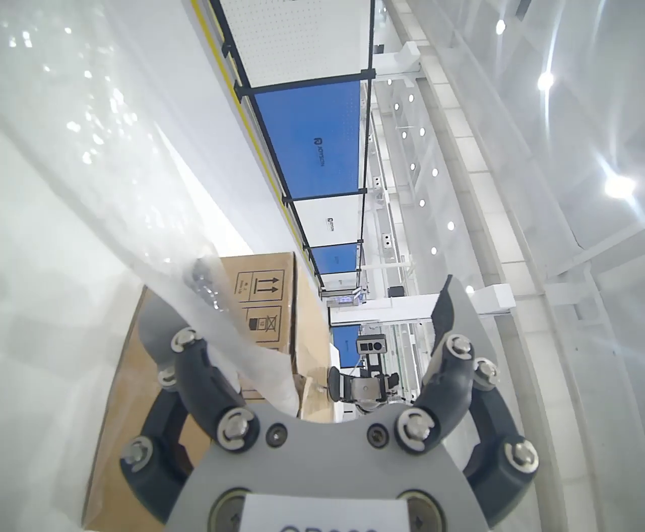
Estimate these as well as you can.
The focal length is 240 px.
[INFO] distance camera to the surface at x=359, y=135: 246.5 cm
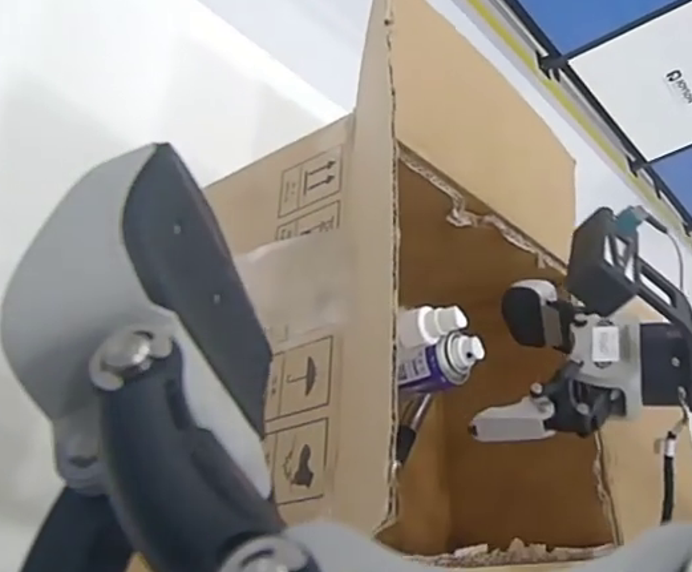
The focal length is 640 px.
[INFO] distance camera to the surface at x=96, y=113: 44.6 cm
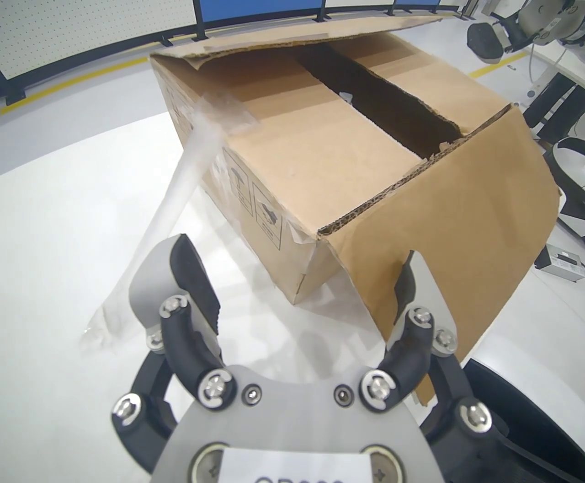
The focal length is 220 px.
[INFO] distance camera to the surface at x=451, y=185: 14.6 cm
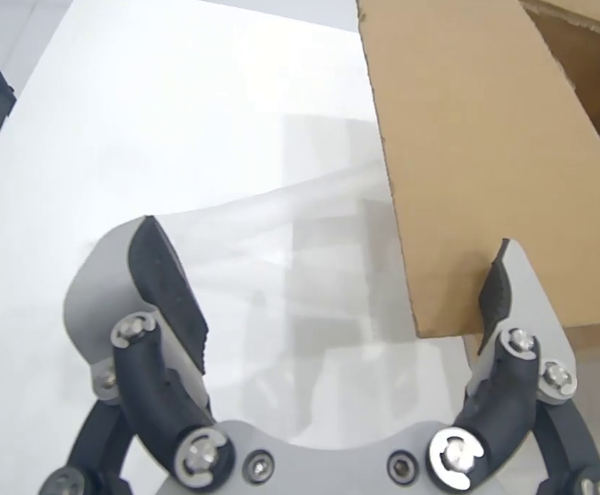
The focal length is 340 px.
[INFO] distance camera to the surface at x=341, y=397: 23.6 cm
